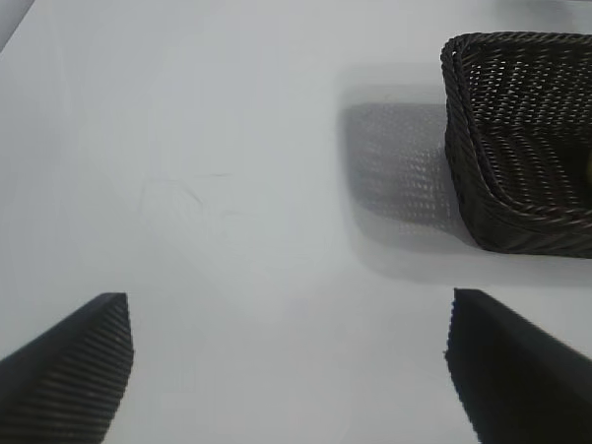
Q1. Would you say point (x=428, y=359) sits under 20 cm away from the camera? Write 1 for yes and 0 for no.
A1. 0

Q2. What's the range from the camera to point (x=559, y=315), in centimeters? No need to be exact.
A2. roughly 39 cm

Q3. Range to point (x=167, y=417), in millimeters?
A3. roughly 332 mm

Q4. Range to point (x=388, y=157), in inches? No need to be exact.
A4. roughly 19 in

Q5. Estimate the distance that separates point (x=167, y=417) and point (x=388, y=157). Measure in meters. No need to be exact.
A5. roughly 0.30 m

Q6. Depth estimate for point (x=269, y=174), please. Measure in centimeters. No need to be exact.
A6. roughly 46 cm

